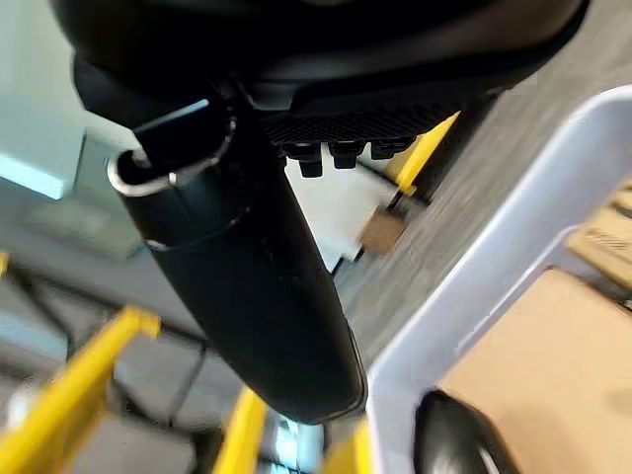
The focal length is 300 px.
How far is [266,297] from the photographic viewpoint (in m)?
0.069

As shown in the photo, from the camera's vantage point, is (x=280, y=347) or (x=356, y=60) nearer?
(x=356, y=60)

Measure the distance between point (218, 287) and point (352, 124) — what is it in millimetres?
50

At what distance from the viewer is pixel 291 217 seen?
0.226 ft

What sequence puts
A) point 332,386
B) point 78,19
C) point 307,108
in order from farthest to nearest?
point 332,386, point 307,108, point 78,19

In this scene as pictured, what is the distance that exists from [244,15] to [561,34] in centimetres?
5.1

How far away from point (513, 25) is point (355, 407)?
0.102 meters

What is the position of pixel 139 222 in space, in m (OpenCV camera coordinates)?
(-0.036, -0.005, 0.062)

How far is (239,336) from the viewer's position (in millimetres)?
73

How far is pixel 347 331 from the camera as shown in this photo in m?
0.088

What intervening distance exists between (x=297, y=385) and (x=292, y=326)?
0.065ft

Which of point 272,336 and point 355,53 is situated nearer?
point 355,53

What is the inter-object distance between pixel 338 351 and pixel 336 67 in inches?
2.66

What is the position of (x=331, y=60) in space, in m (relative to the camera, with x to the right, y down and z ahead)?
(0.003, -0.032, 0.051)

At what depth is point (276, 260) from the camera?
67 millimetres

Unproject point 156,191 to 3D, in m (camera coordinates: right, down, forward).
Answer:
(-0.030, -0.010, 0.056)

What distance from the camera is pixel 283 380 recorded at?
0.080 metres

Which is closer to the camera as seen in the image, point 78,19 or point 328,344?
point 78,19

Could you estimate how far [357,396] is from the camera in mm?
93

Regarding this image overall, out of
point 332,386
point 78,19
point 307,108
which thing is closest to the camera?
point 78,19

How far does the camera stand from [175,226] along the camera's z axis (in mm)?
60

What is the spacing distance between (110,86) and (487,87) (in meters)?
0.068

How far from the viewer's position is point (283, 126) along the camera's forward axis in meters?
0.071
